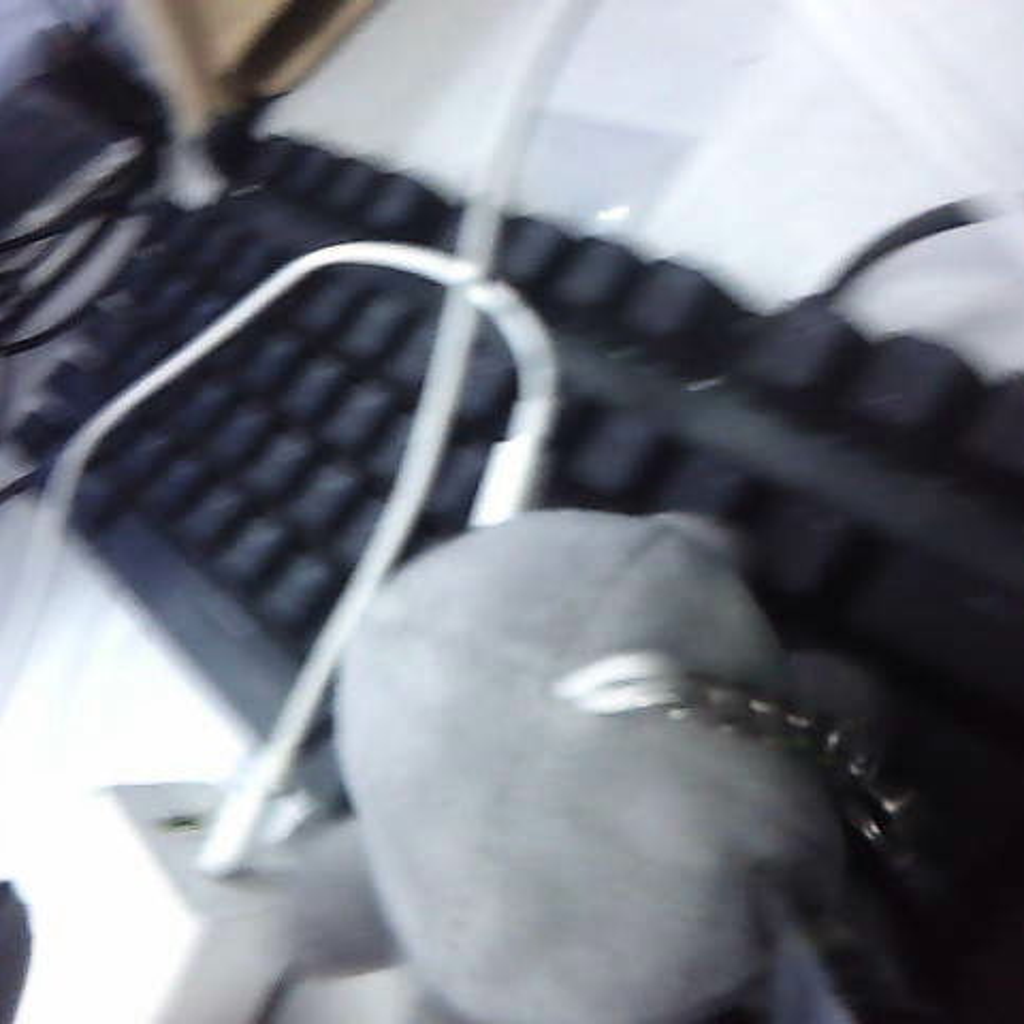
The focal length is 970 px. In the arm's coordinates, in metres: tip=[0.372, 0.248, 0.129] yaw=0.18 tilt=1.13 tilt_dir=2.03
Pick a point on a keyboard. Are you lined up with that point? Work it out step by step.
Keyboard: at (948, 528)
Where the gripper would land, going straight down: (486, 907)
Offset right in the image ≈ 0.053 m
Offset up in the image ≈ 0.054 m
Image right, in the arm's axes = (cos(yaw), sin(yaw)) = (cos(0.18), sin(0.18)) = (0.984, 0.179)
Image up, in the arm's axes = (-sin(yaw), cos(yaw)) = (-0.179, 0.984)
Move = offset right × image right + offset up × image up = 0.053 × (0.984, 0.179) + 0.054 × (-0.179, 0.984) = (0.042, 0.063) m
New position = tip + move = (0.372, 0.248) + (0.042, 0.063) = (0.414, 0.311) m
Distance to move = √(0.042² + 0.063²) = 0.076 m
Lined up (within 0.02 m)? 0.076 ≥ 0.02, so no
